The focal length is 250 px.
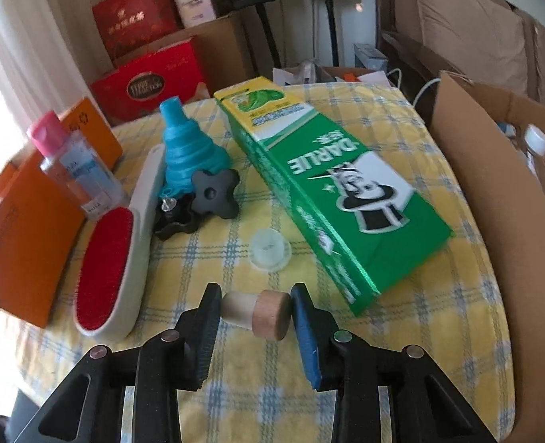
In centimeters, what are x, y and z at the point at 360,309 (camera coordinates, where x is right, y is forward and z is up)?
(4.5, 11.3, -4.4)

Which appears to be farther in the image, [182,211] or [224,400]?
[182,211]

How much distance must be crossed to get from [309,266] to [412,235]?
0.066 metres

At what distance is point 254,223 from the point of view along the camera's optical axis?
173 millimetres

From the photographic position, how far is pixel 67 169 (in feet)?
0.431

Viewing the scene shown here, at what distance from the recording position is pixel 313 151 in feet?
0.472

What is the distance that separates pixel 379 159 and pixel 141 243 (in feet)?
0.543

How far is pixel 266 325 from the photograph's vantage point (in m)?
0.102

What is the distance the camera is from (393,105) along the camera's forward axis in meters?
0.239

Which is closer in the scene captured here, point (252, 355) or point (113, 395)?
point (113, 395)

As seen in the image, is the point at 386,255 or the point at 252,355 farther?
the point at 252,355

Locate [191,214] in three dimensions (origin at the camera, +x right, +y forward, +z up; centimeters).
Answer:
(-6.0, 17.4, 0.5)

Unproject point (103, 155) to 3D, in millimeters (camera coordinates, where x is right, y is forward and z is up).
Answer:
(-197, 231, 80)

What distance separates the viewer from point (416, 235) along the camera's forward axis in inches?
3.98

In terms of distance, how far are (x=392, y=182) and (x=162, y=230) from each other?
158mm

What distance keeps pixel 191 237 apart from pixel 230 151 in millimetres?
99

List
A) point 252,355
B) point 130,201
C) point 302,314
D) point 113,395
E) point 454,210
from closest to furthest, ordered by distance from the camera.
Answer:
point 113,395 → point 302,314 → point 252,355 → point 454,210 → point 130,201

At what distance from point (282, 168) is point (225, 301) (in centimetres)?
7.9

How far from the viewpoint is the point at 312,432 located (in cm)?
8.8

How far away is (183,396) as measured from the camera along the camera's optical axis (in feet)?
0.347

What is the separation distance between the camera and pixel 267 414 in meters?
0.097

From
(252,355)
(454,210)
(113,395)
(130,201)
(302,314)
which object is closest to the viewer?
(113,395)

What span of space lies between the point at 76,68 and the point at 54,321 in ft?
1.855
